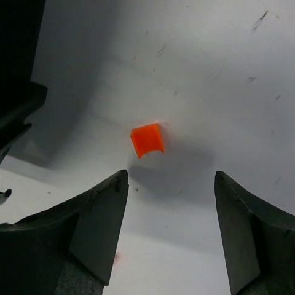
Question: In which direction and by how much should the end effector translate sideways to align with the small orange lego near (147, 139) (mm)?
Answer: left 13 mm

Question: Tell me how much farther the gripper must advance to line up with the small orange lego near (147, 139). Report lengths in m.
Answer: 0.012 m

